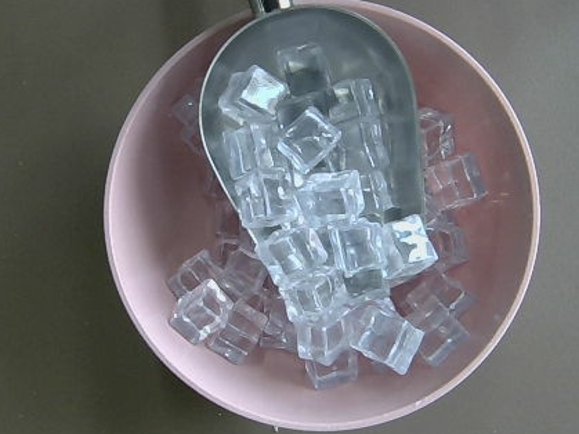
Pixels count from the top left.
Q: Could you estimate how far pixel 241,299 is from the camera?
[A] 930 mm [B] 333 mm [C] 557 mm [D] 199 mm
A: [B]
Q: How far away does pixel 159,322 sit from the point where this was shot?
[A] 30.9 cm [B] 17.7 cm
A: [A]
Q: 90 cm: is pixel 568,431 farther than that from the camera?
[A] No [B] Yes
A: [A]
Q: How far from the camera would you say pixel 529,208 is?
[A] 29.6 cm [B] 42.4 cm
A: [A]
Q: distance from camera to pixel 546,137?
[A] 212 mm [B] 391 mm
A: [B]
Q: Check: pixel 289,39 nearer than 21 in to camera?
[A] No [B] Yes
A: [B]
